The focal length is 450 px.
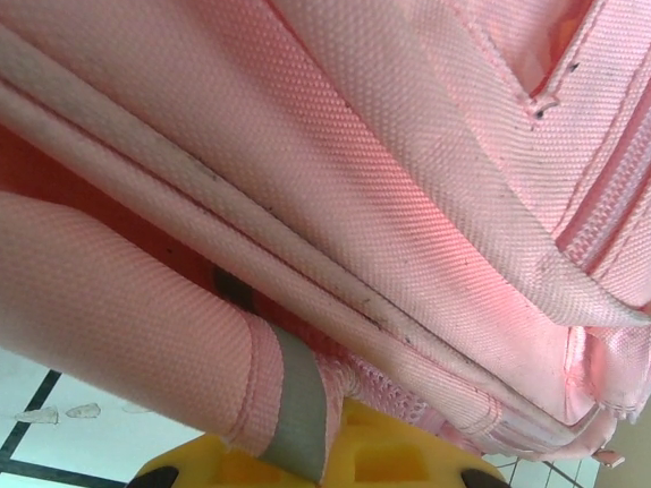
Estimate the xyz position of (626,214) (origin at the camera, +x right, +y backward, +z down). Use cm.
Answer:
(5.4, -8.2, -0.5)

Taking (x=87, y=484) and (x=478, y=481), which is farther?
(x=87, y=484)

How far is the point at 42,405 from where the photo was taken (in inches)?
5.29

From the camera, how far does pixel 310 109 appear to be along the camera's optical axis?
0.213 feet

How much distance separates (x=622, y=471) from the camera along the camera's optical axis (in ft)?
2.085

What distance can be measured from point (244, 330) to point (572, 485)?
62.4 centimetres

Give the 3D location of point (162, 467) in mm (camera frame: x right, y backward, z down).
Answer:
(-23, -62, 32)

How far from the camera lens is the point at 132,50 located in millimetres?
55

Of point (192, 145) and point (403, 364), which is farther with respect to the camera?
point (403, 364)

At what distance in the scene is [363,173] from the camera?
7.1 cm

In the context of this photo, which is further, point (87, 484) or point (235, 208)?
point (87, 484)

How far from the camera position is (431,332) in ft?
0.282

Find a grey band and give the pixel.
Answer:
(295,397)

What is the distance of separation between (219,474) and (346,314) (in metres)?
0.032

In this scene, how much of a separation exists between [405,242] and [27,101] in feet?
0.189

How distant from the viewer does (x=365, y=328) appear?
0.079m

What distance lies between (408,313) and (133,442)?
126 mm

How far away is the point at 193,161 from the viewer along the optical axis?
62mm
